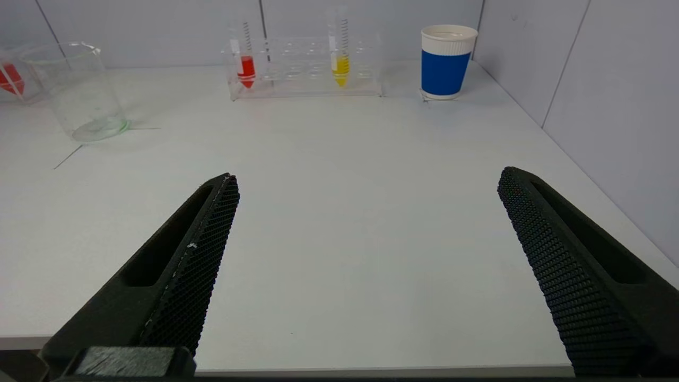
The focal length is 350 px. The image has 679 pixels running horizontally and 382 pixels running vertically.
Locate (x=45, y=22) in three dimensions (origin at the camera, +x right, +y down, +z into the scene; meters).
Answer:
(-0.548, -0.321, 0.636)

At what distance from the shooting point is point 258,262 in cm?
28.0

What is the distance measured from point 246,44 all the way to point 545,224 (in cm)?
50.8

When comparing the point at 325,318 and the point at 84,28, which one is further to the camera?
the point at 84,28

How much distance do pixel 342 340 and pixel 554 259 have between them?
0.539 ft

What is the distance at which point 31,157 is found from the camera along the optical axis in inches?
16.52

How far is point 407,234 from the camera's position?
30.0 centimetres

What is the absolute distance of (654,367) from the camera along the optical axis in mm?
63

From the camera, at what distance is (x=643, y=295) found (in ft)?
0.23

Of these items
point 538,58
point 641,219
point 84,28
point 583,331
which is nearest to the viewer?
point 583,331

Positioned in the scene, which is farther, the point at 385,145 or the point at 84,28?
the point at 84,28

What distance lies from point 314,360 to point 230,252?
11.9cm

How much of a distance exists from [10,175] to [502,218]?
0.53m

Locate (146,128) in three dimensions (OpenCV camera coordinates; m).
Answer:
(-0.268, -0.092, 0.471)

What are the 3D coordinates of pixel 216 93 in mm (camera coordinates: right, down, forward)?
(-206, -168, 565)

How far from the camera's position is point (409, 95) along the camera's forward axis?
1.758 feet

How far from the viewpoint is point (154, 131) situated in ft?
1.52

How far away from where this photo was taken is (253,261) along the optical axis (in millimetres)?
281

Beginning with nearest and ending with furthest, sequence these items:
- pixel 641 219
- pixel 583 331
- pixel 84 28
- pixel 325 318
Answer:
pixel 583 331, pixel 325 318, pixel 641 219, pixel 84 28

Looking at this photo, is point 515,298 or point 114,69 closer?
point 515,298

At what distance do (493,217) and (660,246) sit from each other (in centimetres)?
12.9

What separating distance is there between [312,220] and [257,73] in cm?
33.8

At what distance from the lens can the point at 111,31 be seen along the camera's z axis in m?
0.64
